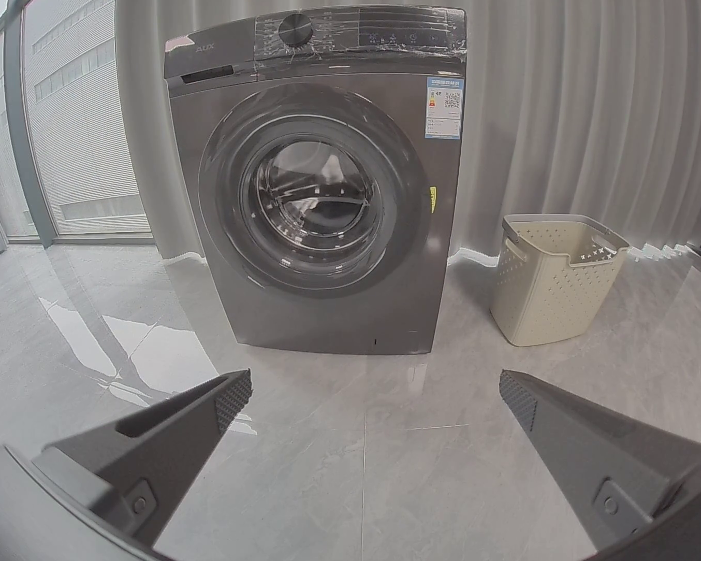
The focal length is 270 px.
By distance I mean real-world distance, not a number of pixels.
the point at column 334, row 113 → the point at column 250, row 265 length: 394 mm
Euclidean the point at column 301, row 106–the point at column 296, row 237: 290 mm
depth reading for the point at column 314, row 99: 405 mm
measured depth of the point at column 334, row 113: 420 mm
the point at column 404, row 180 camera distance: 480 mm
